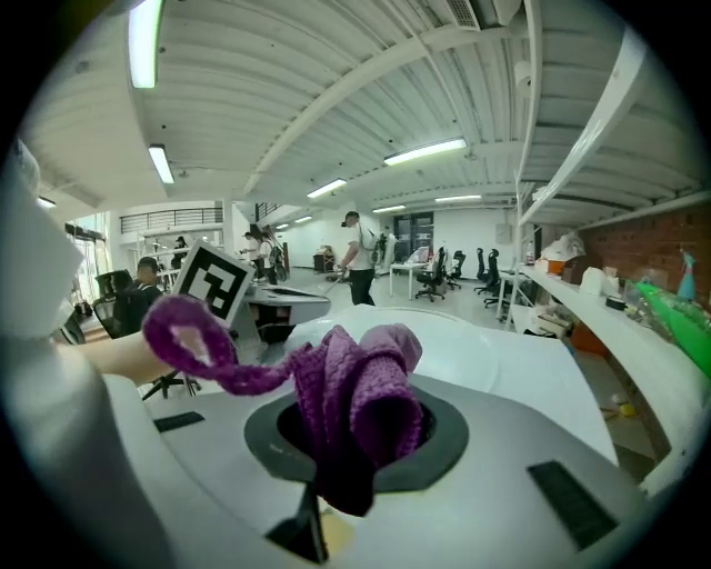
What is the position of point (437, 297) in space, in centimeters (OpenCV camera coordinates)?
(189.7, 28.6, 383.7)

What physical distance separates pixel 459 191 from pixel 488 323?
371.5 centimetres

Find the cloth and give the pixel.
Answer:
[357,382]

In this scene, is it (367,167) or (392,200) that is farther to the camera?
(392,200)

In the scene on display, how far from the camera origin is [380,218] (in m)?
5.501

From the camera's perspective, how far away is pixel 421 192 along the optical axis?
457.7cm

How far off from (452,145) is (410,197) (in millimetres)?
3407

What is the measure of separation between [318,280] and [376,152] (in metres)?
4.257

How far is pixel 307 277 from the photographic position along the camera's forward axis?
18.843ft

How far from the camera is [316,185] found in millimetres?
3849

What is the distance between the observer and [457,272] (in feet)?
14.136

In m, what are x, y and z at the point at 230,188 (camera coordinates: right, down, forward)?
(-3.239, -2.453, 3.246)

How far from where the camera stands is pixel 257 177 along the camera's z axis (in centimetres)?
279.5

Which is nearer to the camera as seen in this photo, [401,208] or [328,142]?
[328,142]

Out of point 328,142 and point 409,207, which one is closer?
point 328,142

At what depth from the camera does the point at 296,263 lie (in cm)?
588.8

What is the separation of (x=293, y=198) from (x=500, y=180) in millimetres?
5590

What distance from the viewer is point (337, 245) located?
17.891 ft
